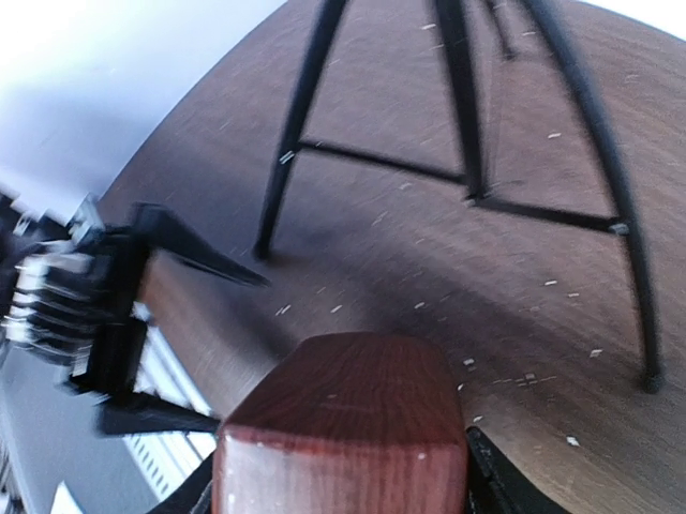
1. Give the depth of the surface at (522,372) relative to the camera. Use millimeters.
About 241 millimeters
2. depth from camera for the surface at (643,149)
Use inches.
About 10.3 inches
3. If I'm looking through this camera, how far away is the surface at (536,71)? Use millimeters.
About 340 millimeters
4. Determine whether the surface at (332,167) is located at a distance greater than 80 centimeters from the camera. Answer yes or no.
No
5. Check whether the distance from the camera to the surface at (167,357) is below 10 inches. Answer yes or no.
No
